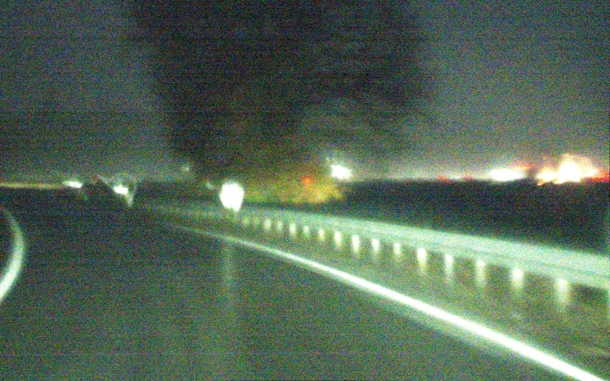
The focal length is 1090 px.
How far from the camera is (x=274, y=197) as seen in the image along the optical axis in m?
35.4

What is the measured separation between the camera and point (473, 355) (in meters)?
9.36

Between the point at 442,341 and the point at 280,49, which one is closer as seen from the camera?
the point at 442,341

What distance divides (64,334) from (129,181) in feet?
153

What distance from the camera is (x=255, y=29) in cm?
3529

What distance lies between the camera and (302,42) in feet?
106

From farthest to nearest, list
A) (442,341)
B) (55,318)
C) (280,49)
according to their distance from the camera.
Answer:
(280,49)
(55,318)
(442,341)

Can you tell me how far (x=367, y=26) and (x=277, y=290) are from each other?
22278 millimetres

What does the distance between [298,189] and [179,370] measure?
25.2m

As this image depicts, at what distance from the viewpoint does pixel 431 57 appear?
35347 millimetres

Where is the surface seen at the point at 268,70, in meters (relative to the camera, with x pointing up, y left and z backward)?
(3.70, 1.10, -34.89)

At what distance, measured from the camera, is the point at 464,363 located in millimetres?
8825

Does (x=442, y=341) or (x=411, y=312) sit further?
(x=411, y=312)

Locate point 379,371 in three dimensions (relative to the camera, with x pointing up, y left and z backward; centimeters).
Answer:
(-144, -60, -856)

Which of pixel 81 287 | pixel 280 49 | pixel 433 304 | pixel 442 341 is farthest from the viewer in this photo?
pixel 280 49

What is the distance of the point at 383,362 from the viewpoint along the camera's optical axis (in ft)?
29.7

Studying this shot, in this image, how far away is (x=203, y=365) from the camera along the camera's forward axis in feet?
28.8

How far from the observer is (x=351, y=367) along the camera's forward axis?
28.3ft

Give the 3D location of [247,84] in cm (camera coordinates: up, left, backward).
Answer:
(326, 179, -3506)

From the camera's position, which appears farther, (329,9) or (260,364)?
(329,9)

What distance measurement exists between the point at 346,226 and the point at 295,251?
3.67ft

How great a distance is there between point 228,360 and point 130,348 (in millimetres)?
1293

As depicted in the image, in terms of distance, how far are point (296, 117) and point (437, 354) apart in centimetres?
2895
